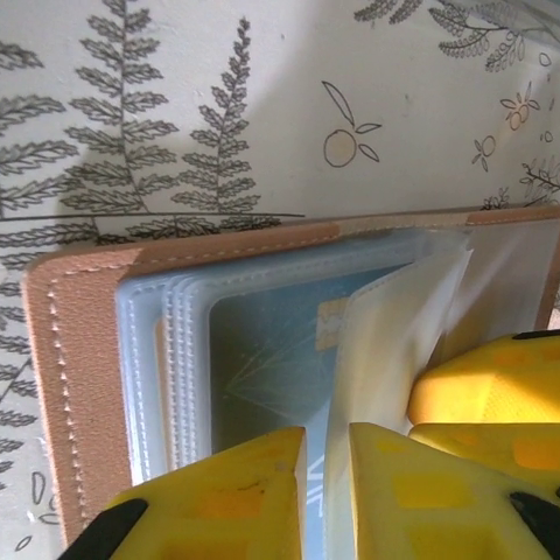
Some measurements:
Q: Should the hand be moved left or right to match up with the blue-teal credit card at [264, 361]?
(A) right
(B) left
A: (B)
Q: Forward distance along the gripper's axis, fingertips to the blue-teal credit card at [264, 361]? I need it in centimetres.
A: 0.5cm
